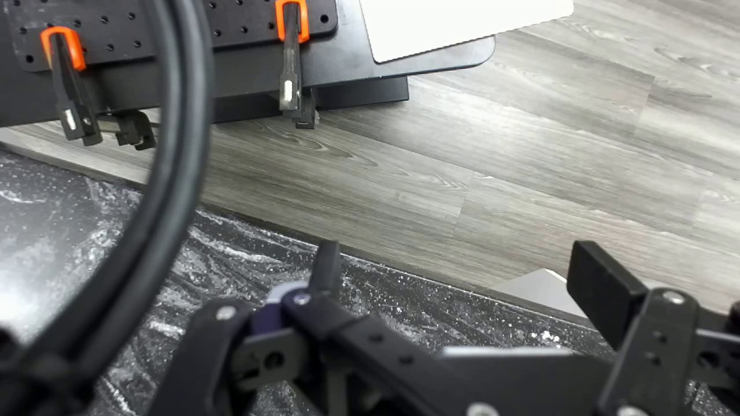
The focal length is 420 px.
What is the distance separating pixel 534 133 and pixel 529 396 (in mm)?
1502

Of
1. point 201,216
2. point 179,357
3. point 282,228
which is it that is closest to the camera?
point 179,357

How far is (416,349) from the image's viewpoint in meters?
0.089

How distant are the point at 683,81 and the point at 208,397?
1.823 meters

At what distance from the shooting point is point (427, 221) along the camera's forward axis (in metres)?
1.475

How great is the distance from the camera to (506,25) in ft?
1.370

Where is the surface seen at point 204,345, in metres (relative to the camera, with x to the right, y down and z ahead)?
(-0.038, 0.031, 0.095)

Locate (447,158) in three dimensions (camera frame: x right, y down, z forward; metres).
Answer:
(0.255, -0.173, 1.456)

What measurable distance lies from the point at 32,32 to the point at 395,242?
3.902ft

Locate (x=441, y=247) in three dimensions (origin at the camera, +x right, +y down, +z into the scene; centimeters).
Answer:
(24.0, 13.3, 148.6)

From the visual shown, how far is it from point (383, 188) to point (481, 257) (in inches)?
16.73

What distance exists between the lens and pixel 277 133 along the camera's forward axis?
1421 mm

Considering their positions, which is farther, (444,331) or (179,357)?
(444,331)

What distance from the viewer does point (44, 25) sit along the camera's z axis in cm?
39.3

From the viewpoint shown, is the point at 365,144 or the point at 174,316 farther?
the point at 365,144

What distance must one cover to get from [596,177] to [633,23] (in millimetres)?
527

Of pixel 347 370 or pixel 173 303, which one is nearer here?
pixel 347 370

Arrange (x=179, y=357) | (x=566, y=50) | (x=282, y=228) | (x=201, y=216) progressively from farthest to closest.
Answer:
(x=566, y=50) → (x=282, y=228) → (x=201, y=216) → (x=179, y=357)

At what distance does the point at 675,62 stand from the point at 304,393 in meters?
1.786

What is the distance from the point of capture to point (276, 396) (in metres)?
0.412

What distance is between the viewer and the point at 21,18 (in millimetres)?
392

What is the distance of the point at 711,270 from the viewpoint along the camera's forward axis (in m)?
1.531

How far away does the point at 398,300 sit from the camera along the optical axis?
404mm
